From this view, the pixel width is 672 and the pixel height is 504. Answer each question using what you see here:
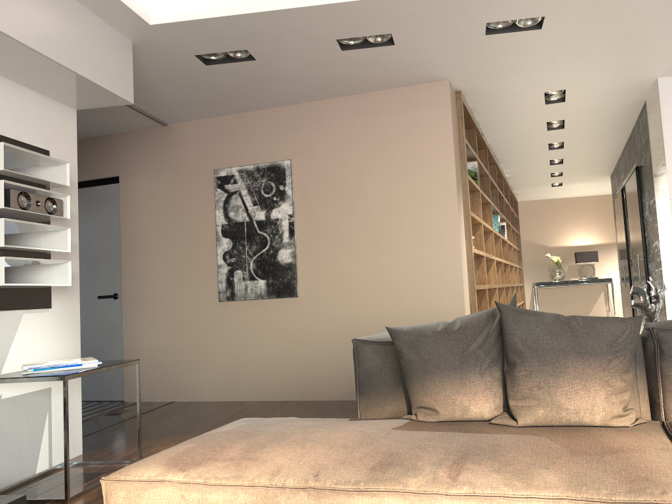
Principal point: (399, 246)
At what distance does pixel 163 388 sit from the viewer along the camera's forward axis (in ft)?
16.9

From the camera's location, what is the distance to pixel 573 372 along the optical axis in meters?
1.73

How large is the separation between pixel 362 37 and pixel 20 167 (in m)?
2.16

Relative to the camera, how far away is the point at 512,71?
14.7 feet

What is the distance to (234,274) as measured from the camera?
4.98m

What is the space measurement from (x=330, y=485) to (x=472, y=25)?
3052 millimetres

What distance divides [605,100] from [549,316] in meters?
4.11

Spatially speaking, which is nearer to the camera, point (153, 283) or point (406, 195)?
point (406, 195)

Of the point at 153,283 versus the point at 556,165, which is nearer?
the point at 153,283

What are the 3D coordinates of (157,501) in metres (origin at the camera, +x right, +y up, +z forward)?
(-0.65, -0.68, 1.55)

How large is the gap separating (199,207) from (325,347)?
5.64 feet

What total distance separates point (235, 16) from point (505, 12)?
1605 millimetres

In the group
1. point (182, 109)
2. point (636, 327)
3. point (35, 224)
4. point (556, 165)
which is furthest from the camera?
point (556, 165)

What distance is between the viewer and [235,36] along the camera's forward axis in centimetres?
361

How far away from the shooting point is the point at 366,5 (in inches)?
131

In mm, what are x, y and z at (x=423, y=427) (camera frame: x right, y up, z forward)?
(73, -554, 1766)

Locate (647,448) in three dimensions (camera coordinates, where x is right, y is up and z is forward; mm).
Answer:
(644, -526, 1501)

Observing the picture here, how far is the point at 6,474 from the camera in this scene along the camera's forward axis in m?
2.88

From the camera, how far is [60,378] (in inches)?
103

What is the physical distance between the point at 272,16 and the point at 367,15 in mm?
558

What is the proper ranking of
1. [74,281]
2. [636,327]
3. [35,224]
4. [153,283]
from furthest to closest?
[153,283] > [74,281] > [35,224] > [636,327]

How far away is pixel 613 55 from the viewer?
4.29m

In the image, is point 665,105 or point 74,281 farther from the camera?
point 665,105
